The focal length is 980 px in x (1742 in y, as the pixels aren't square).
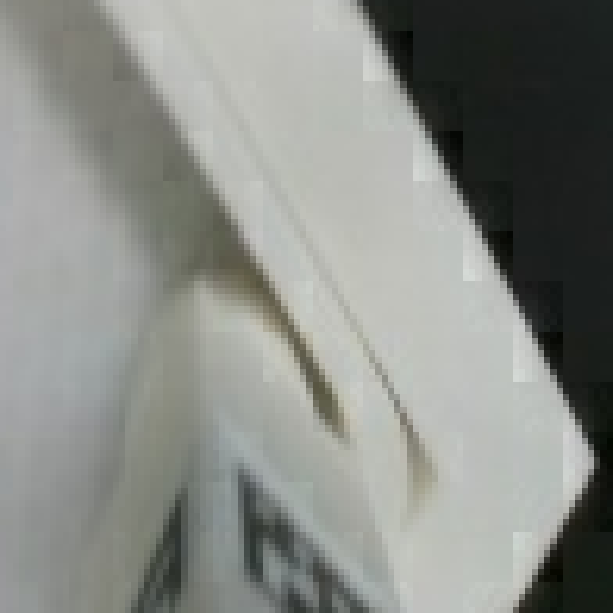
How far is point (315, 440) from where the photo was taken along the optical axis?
5.10 inches

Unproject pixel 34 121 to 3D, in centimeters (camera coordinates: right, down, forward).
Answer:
(-4.8, -1.8, 17.6)

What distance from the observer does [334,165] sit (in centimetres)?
15.8

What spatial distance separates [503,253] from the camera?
193 mm

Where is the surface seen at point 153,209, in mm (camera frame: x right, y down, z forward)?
(-28, -10, 180)

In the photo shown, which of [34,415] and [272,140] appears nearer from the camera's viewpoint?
[272,140]

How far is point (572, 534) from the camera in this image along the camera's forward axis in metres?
0.202

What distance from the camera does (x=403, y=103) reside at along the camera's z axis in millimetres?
159

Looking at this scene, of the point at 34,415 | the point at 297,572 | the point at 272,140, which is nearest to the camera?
the point at 297,572

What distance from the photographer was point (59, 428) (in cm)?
18.3

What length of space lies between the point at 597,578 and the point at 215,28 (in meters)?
0.106

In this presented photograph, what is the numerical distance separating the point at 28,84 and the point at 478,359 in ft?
0.271

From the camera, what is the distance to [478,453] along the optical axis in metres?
0.167

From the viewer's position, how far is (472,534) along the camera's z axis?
168mm

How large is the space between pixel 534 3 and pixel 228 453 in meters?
0.112

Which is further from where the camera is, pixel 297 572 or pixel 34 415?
pixel 34 415

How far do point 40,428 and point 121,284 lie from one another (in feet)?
0.070

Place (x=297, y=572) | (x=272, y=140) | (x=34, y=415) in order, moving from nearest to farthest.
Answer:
(x=297, y=572) < (x=272, y=140) < (x=34, y=415)

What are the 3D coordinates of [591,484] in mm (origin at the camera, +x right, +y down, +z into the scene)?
(58, 21, 201)

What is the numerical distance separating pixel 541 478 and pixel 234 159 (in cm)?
6.1

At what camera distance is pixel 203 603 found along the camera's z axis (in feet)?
0.263

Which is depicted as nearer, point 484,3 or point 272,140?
point 272,140

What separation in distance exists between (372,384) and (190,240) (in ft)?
0.132
